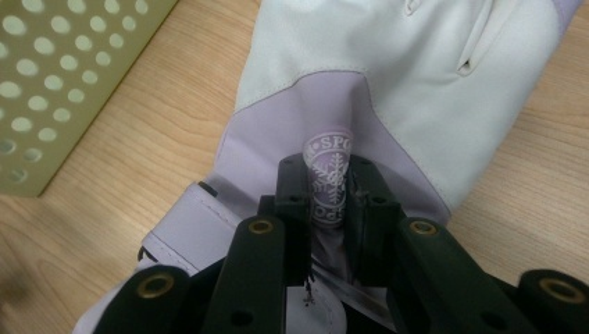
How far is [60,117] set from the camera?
18.9 centimetres

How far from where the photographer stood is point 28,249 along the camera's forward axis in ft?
0.630

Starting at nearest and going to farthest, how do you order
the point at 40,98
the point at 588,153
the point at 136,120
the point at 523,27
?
the point at 523,27, the point at 588,153, the point at 40,98, the point at 136,120

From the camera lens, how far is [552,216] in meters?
0.138

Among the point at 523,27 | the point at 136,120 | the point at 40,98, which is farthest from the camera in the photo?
the point at 136,120

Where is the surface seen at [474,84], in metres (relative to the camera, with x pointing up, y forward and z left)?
(0.025, 0.090, -0.054)

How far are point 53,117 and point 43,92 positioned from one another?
17 mm

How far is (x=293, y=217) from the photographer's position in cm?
7.3

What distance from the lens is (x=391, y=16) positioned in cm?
8.1

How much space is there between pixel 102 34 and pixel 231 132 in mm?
142

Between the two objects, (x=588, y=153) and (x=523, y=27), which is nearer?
(x=523, y=27)

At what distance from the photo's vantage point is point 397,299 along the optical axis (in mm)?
73

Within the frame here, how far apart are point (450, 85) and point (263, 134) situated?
60 millimetres

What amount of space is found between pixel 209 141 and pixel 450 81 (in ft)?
0.460

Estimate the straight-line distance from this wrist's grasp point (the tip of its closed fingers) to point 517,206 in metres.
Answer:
0.102

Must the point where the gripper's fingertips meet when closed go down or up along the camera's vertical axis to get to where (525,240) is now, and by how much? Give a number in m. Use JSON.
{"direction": "down", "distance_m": 0.027}

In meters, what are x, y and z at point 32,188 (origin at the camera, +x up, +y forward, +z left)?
(-0.014, 0.193, 0.169)

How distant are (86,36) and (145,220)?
117 millimetres

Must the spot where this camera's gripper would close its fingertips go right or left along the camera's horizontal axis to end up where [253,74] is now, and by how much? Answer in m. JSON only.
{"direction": "left", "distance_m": 0.022}

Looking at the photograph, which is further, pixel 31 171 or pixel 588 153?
pixel 31 171

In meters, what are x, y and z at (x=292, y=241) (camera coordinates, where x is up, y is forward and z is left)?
(-0.018, 0.073, 0.000)

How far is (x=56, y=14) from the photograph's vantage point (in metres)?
0.164

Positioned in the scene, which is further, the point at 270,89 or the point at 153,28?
the point at 153,28

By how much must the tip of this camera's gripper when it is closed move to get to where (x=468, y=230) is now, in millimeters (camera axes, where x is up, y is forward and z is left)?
(-24, 31, -75)

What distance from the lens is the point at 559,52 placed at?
6.28 inches

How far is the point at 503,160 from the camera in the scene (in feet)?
0.490

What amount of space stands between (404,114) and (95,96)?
204 mm
